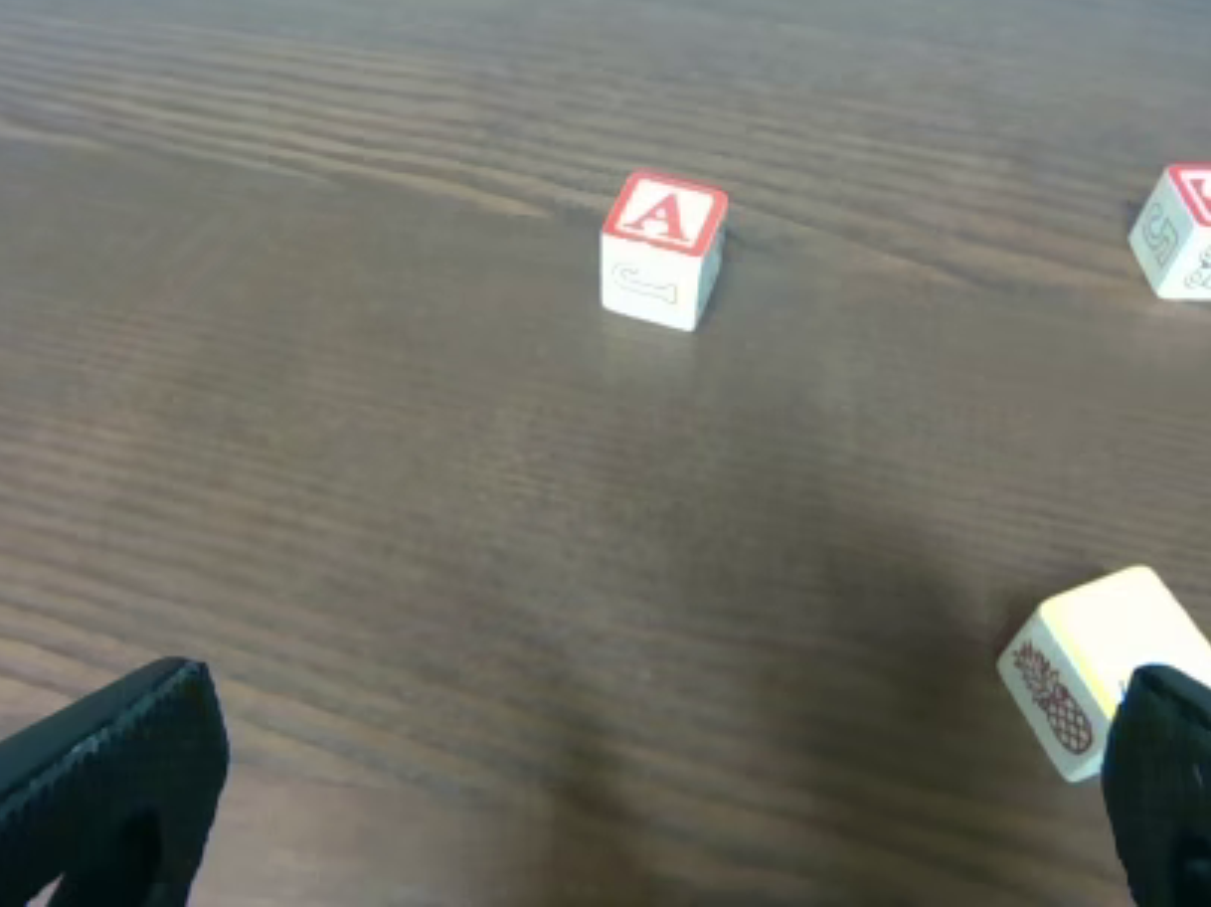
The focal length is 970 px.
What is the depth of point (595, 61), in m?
0.379
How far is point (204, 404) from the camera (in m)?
0.265
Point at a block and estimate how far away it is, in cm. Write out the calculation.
Pixel: (1105, 628)
Edge pixels: (1026, 715), (1189, 615)
Span in pixels = √((1189 − 1026)² + (715 − 615)²) = 191 px
Actual span ≈ 4.0 cm
Depth = focal length × actual span / span in pixels = 970 × 4.0 / 191 = 20.3 cm
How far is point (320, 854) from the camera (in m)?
0.195
